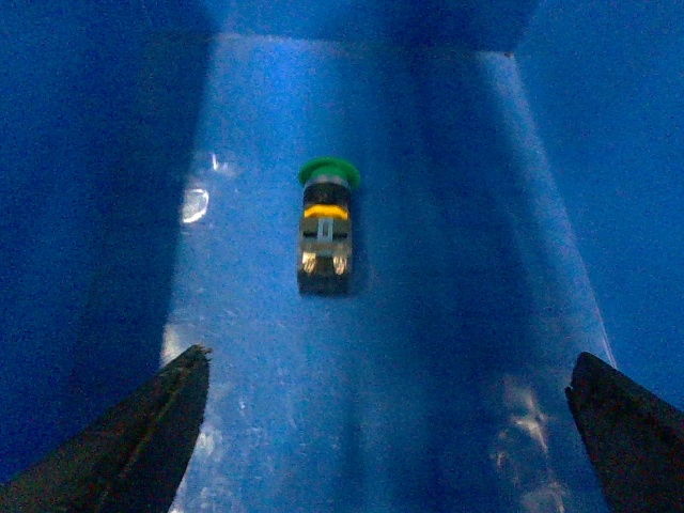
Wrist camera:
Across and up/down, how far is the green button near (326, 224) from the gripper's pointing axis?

left 25 mm and down 33 mm

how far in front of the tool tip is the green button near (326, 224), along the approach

147 mm

